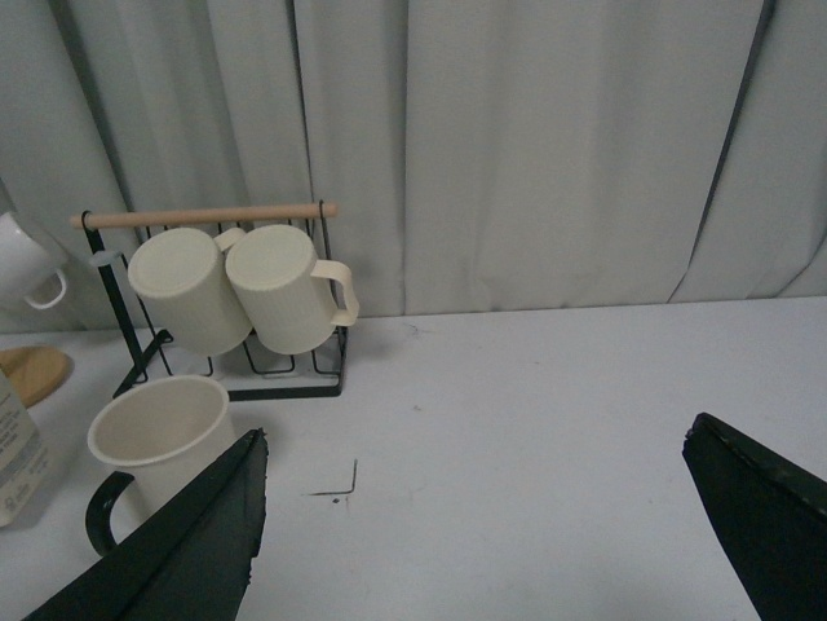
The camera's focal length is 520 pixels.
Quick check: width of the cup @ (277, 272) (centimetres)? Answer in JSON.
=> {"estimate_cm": 8.1}
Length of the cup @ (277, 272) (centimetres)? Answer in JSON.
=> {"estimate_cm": 11.6}
